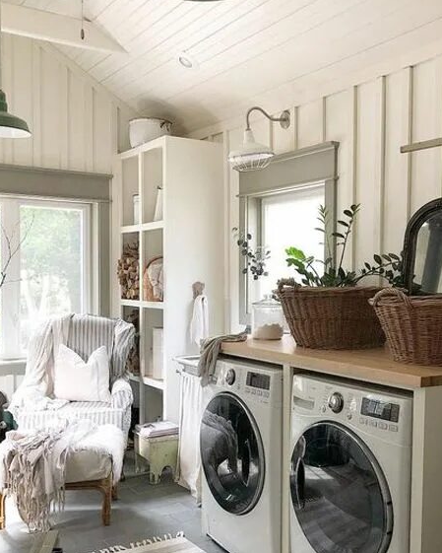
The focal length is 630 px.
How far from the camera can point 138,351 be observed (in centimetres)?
461

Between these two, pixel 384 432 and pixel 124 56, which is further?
pixel 124 56

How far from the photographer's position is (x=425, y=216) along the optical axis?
9.25 ft

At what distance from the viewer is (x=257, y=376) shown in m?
2.68

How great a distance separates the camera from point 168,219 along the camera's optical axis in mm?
4246

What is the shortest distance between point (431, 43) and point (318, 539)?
7.10 ft

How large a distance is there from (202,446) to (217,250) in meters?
1.69

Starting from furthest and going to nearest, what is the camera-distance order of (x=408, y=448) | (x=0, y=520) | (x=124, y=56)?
(x=124, y=56) → (x=0, y=520) → (x=408, y=448)

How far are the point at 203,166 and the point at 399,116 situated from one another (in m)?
1.65

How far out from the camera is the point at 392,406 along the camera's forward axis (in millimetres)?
2039

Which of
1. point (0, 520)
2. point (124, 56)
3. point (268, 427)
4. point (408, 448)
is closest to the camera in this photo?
point (408, 448)

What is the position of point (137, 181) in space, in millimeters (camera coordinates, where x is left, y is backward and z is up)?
(634, -4886, 715)

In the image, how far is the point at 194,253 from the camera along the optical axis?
4.32 metres

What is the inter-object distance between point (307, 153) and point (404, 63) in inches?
28.9

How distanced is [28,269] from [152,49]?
1.82 m

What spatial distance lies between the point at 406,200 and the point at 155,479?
2.24m

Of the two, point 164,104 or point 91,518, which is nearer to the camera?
point 91,518

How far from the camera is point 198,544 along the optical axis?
3007 millimetres

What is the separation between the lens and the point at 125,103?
4859mm

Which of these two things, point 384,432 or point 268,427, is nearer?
point 384,432

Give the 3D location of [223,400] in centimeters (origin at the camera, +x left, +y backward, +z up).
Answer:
(-1, -287, -57)

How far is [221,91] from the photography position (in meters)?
4.08

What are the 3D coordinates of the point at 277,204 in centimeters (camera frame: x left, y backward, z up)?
(-35, -399, 45)
